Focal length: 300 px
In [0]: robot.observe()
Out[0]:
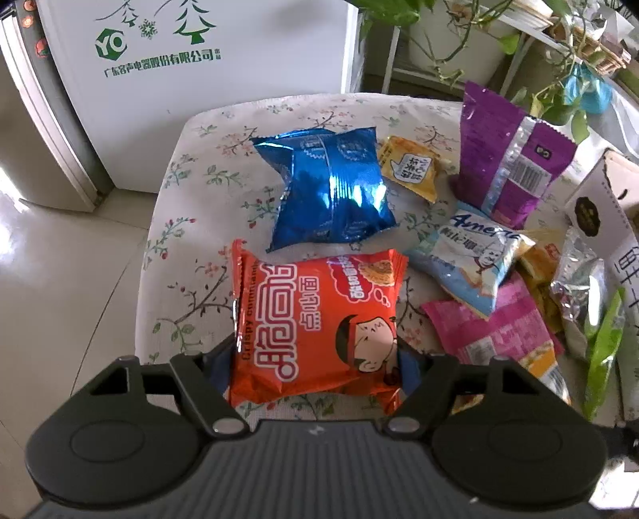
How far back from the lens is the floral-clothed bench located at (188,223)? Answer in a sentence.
The depth is 0.20 meters.
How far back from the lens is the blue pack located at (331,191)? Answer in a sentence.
It's 0.16 meters away.
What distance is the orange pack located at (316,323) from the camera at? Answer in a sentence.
It's roughly 0.12 meters from the lens.
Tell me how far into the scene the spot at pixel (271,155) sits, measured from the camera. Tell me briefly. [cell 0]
About 0.17 meters from the camera.
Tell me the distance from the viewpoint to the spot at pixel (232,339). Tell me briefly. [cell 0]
About 0.12 meters from the camera.
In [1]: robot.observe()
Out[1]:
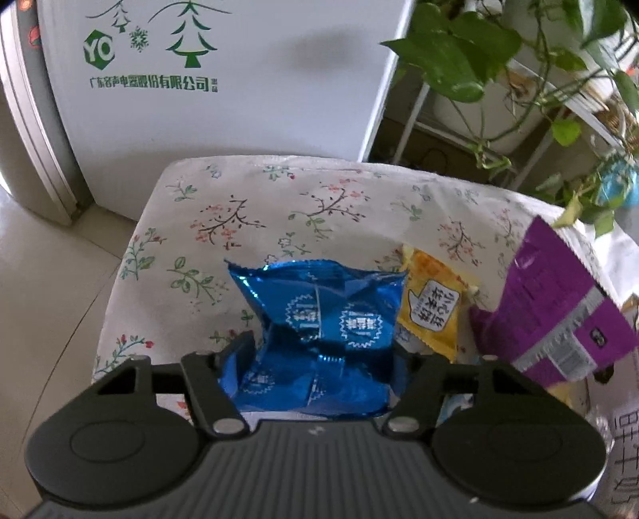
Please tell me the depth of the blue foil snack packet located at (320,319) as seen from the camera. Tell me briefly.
0.12 meters or so.
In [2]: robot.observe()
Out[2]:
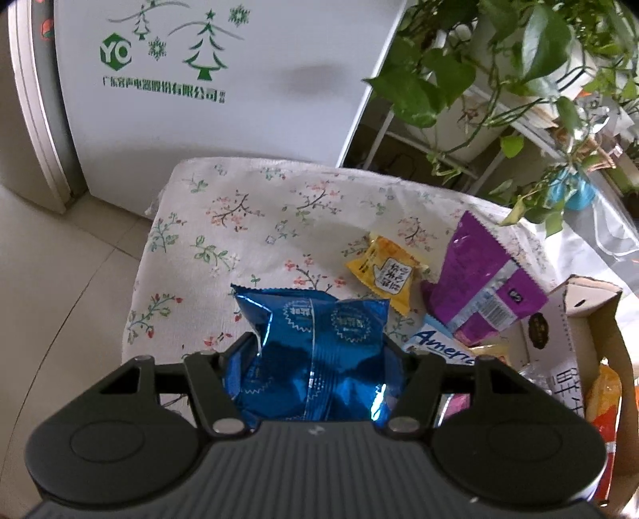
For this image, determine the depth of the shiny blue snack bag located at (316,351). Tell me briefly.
Somewhere near 0.11 meters.
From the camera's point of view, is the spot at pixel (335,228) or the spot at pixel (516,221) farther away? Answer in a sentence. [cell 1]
It's the spot at pixel (516,221).
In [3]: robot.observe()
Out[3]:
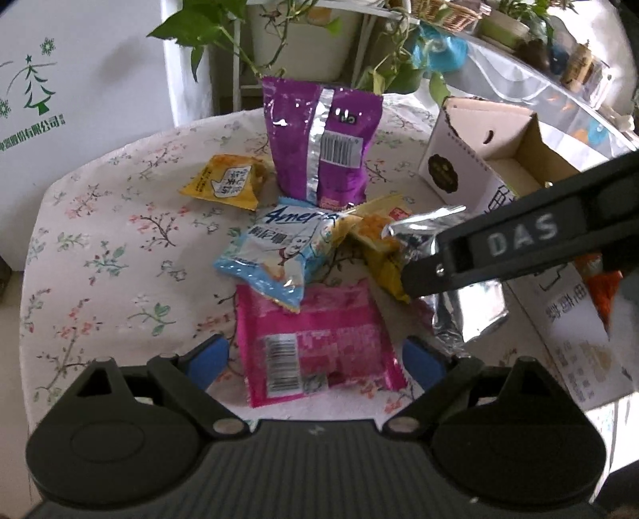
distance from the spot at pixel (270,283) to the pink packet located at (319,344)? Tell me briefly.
Just about 0.04 meters.
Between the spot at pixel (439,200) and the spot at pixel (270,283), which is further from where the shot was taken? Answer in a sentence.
That would be the spot at pixel (439,200).
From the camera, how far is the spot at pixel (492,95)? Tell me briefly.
0.42 meters, roughly.
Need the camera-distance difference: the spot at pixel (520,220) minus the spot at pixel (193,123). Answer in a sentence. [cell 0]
Depth difference is -0.11 meters.
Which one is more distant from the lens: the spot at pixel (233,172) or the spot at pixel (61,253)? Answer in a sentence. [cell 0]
That's the spot at pixel (61,253).
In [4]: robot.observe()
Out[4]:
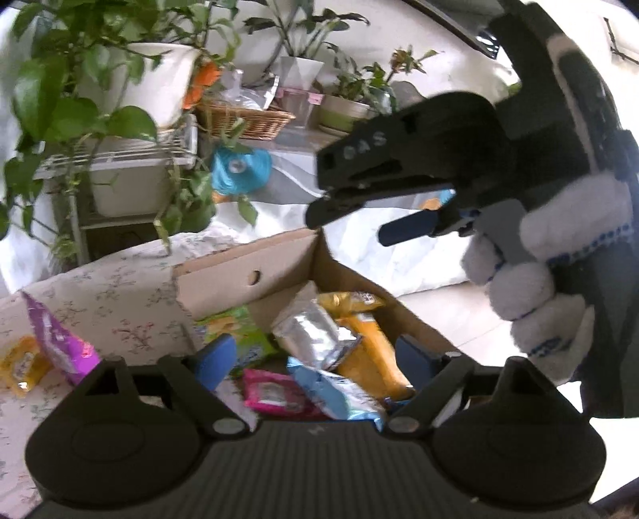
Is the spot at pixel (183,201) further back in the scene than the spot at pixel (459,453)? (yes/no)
yes
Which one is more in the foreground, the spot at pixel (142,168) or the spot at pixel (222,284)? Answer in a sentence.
The spot at pixel (222,284) is nearer.
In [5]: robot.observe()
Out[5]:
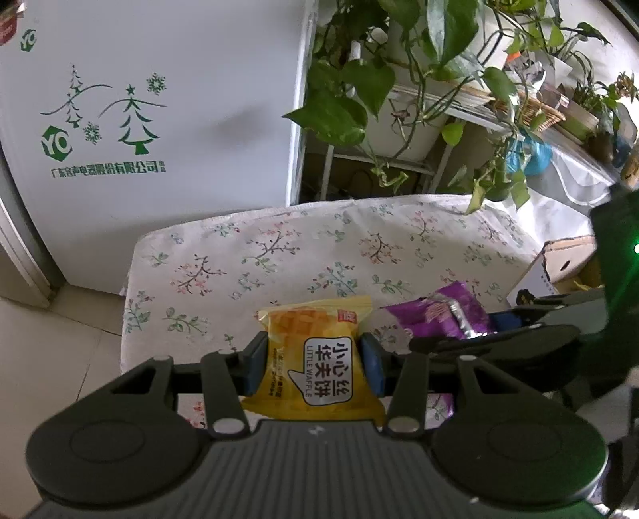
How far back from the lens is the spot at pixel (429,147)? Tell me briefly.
Close to 0.57 meters.
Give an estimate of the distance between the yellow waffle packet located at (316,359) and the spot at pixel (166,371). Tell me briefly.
About 0.07 meters apart.
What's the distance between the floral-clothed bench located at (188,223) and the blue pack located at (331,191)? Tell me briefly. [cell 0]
Best guess: 0.11 meters.
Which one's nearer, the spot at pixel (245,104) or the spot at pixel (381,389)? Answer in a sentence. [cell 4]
The spot at pixel (381,389) is closest.
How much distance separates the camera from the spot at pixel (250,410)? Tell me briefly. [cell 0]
Roughly 0.14 meters.
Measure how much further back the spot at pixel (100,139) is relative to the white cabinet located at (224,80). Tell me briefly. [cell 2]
Looks like 0.11 meters.
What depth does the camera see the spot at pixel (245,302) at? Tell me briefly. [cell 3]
Around 0.16 meters.
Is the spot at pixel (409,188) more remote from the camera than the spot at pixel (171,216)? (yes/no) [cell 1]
yes
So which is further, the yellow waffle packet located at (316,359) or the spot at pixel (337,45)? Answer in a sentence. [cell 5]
It's the spot at pixel (337,45).
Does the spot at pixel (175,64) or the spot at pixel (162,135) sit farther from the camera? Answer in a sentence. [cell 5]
The spot at pixel (162,135) is the more distant one.
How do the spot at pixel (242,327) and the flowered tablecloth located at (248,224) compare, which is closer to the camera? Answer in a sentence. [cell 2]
The spot at pixel (242,327) is closer to the camera.
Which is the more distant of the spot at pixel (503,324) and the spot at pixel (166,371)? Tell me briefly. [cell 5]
The spot at pixel (503,324), I'd say.
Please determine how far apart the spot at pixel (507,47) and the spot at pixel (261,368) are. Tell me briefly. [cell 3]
Roughly 0.90 meters.
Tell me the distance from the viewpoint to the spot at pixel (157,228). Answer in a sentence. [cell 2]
That's 0.24 meters.
